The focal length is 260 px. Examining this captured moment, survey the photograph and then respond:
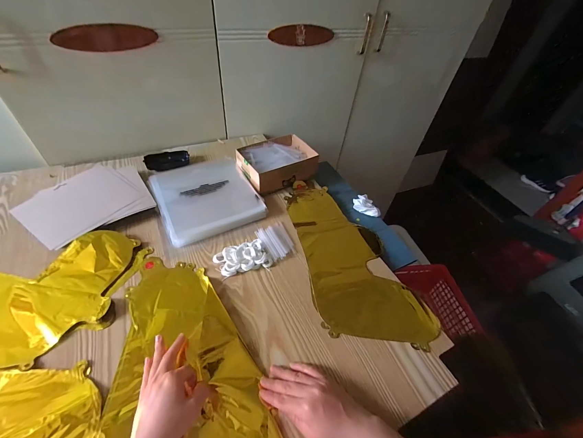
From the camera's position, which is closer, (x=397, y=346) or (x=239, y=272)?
(x=397, y=346)

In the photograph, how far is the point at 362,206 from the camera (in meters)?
0.681

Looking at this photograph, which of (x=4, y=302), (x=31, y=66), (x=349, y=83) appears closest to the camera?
(x=4, y=302)

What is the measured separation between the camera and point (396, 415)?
1.262ft

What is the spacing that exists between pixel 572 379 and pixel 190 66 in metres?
2.046

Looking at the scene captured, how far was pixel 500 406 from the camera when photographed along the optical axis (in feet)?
2.090

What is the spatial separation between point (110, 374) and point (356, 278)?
0.435 meters

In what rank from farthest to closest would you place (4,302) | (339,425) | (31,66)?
(31,66) > (4,302) > (339,425)

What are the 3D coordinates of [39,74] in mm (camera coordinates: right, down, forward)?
(-537, -309, 563)

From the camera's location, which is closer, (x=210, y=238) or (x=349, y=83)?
(x=210, y=238)

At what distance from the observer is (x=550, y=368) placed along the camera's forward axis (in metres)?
1.347

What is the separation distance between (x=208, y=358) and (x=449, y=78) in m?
1.378

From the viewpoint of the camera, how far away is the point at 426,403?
0.395 metres

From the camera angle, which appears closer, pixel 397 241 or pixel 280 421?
pixel 280 421

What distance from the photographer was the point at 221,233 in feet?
1.907

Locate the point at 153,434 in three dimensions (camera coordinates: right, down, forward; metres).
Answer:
(-0.154, 0.241, 0.296)

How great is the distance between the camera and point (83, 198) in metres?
0.586

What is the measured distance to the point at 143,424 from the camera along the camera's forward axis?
0.301 m

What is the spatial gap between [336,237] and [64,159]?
72.9 centimetres

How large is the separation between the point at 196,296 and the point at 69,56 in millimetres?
583

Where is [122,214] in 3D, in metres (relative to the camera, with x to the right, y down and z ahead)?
(-0.372, -0.011, 0.579)

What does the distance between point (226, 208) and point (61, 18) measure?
4.845 feet

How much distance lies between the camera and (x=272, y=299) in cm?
48.7
